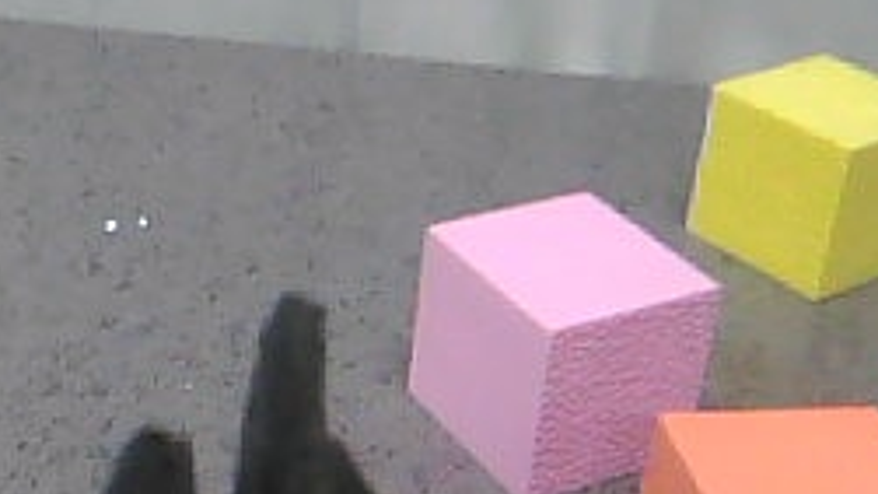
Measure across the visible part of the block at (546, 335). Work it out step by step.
Physical span ≈ 8.2 cm
Edge pixels: (456, 436), (640, 230)
Span in pixels = √((640 - 456)² + (436 - 230)²) = 276 px
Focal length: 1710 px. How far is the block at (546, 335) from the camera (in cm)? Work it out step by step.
Depth = focal length × physical span / span in pixels = 1710 × 8.2 / 276 = 50.8 cm
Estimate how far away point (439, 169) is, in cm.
67.7
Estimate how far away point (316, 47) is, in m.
0.784
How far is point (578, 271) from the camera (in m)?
0.488
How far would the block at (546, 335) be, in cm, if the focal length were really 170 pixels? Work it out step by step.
Depth = focal length × physical span / span in pixels = 170 × 8.2 / 276 = 5.1 cm
